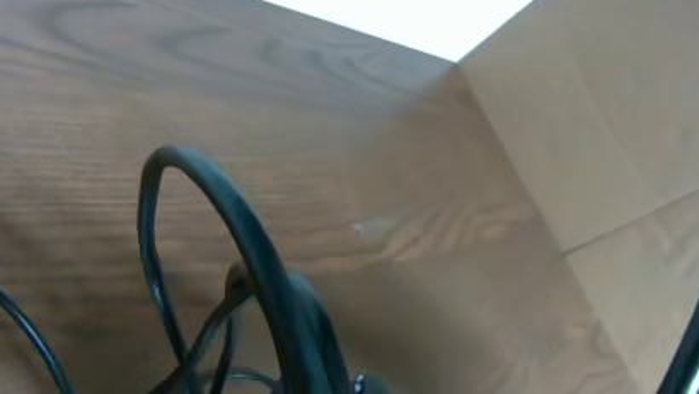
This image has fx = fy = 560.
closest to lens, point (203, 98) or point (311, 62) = Point (203, 98)
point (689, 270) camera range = 33.9 in
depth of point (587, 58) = 36.6 in
